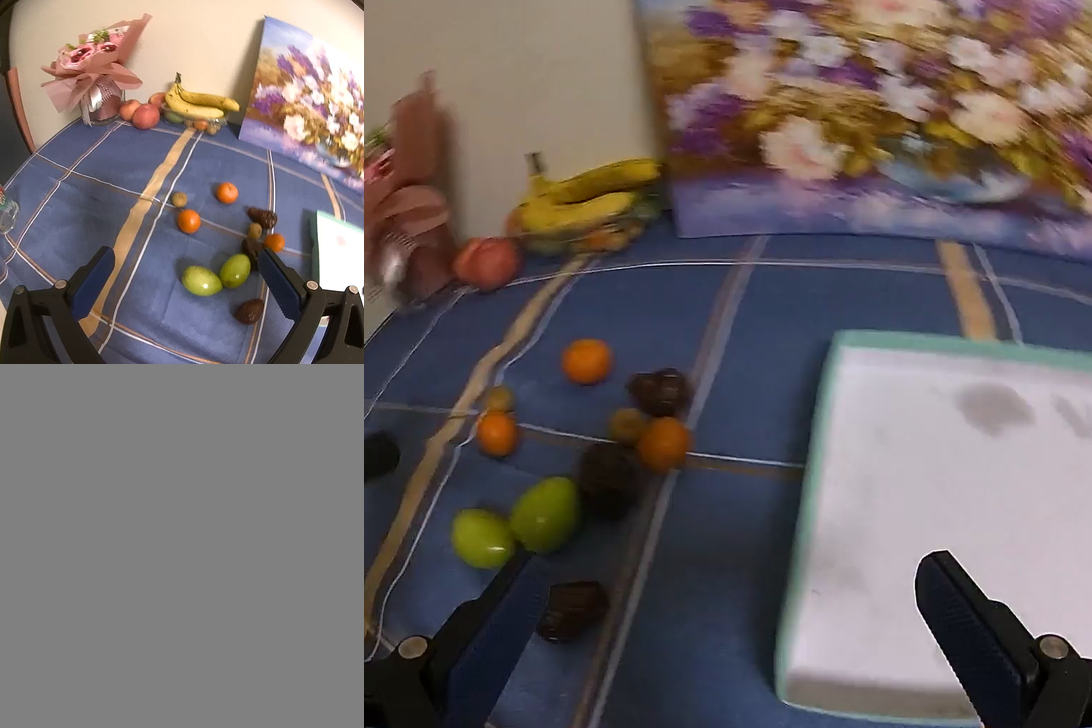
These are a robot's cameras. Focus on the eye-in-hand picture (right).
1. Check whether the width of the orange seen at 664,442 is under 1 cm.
no
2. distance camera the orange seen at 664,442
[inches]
10 in
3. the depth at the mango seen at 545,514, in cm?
24 cm
